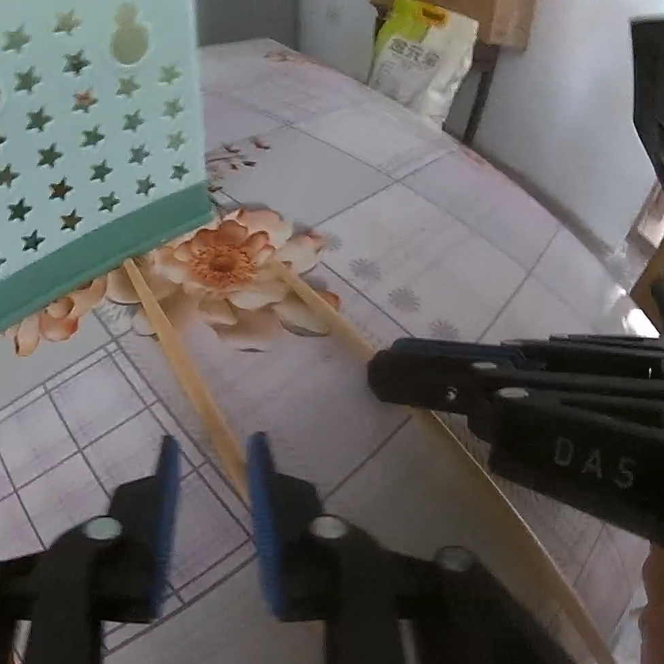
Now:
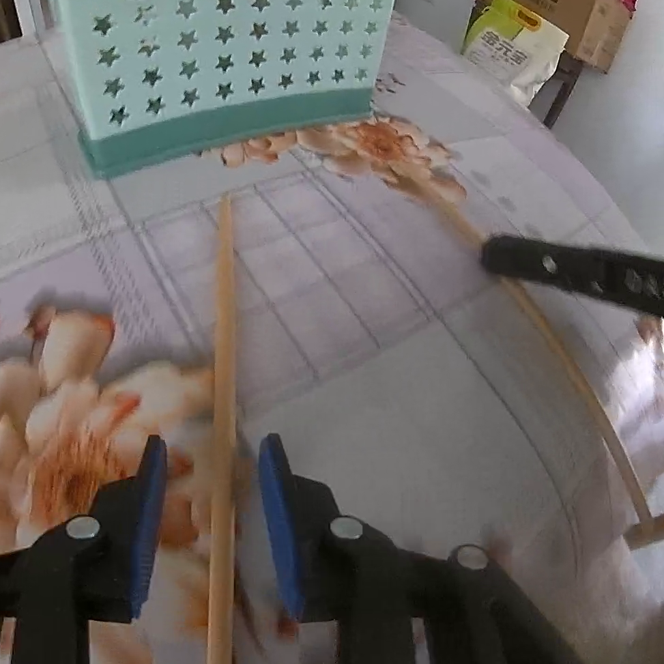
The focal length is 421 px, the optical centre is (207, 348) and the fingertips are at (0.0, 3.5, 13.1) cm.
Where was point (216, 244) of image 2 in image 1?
out of view
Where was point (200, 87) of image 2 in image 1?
out of view
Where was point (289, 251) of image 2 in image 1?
[73, 482]
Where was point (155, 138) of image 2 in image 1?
out of view
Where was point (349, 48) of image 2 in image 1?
[149, 146]
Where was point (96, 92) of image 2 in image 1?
out of view
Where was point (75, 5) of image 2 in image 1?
out of view
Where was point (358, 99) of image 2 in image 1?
[188, 201]
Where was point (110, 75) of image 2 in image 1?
out of view
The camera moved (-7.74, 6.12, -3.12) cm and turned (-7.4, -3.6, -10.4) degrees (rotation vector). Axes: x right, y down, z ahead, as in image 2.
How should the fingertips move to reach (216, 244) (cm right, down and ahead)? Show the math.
In image 1: out of view, so can't triangulate
Depth ≈ 17.5 cm
Right of the camera = (x - centre x) * depth / focal length = (216 - 207) * 17.5 / 421 = 0.4 cm
Down from the camera = (y - centre y) * depth / focal length = (244 - 348) * 17.5 / 421 = -4.3 cm
Offset = (right, down, depth) - fingertips = (0.4, -4.3, 17.5) - (0.0, 3.5, 13.1) = (0.4, -7.8, 4.4) cm
Between the fingers? no
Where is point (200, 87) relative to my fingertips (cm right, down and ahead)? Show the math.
In image 1: out of view, so can't triangulate
Depth ≈ 17.8 cm
Right of the camera ≈ -0.3 cm
Down from the camera ≈ -12.8 cm
Offset = (right, down, depth) - fingertips = (-0.3, -12.8, 17.8) - (0.0, 3.5, 13.1) = (-0.3, -16.3, 4.7) cm
Between the fingers? no
